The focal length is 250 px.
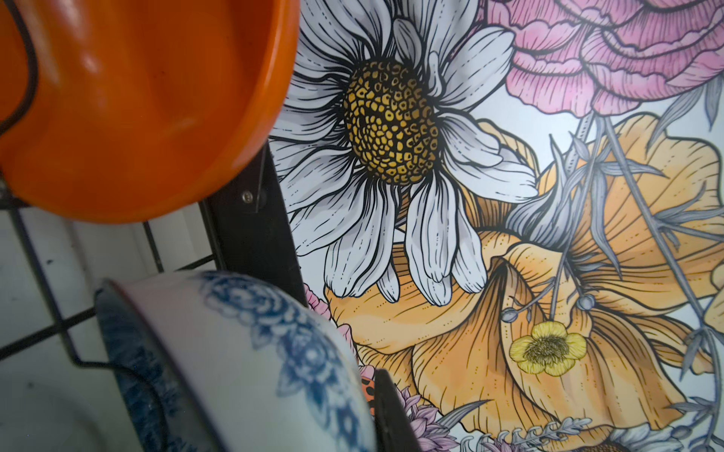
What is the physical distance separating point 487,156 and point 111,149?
9.40 inches

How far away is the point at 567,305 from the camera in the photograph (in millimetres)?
236

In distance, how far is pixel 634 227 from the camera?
21.1 cm

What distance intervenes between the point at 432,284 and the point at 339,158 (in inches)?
5.84

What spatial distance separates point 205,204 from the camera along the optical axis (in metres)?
0.136

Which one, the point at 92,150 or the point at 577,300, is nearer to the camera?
the point at 92,150

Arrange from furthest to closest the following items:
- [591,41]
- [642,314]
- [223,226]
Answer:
[642,314], [591,41], [223,226]

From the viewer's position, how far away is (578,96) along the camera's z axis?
0.643 ft

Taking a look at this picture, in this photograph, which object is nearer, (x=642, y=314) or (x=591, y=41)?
(x=591, y=41)

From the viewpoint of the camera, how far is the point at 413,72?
0.212 metres

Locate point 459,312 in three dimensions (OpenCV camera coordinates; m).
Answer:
(0.106, 0.069, 0.257)

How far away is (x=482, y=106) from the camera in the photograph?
209 millimetres

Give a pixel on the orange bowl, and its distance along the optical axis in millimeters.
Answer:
[137, 106], 87 millimeters

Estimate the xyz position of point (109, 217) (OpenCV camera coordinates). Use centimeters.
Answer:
(-6.7, -0.6, 6.9)

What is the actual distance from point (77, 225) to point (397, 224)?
8.29 inches

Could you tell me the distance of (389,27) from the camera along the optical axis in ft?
0.681

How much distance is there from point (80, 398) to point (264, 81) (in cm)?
11.7

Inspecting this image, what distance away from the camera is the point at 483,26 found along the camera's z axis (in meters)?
0.196

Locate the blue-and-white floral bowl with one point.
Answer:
[243,351]
